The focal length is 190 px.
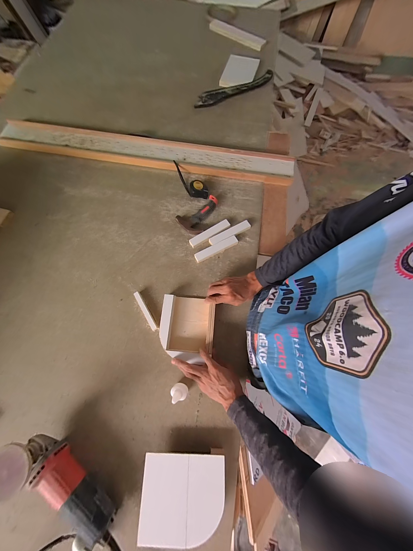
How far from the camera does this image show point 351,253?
0.932 ft

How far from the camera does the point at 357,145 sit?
1.644 metres

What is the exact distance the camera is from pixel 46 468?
384 millimetres

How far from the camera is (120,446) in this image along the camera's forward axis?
1.456ft

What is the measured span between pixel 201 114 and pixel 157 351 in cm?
95.8

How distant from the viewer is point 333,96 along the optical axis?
1534 mm

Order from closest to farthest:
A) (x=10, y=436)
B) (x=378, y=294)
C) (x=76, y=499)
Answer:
(x=378, y=294) → (x=76, y=499) → (x=10, y=436)

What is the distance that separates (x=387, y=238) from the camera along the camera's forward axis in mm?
238

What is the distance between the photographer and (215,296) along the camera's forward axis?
0.527m

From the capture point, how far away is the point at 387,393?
0.186m

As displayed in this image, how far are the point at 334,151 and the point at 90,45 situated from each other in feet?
6.107

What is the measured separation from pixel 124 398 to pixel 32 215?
666 mm

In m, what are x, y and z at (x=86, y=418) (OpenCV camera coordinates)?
(-0.298, 0.355, 0.461)

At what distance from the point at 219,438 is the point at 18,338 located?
1.952 feet

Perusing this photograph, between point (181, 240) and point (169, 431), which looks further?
point (181, 240)

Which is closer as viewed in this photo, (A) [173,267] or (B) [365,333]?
(B) [365,333]

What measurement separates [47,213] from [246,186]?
0.712 metres

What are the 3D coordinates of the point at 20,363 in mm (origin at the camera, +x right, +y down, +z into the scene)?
(-494, 234, 493)

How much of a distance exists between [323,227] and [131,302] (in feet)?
1.770

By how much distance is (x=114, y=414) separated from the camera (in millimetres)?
467

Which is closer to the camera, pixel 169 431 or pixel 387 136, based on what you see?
pixel 169 431

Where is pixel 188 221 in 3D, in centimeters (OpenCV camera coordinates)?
(-5.9, -18.3, 62.5)

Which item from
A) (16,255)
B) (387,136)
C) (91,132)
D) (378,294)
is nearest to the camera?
(378,294)
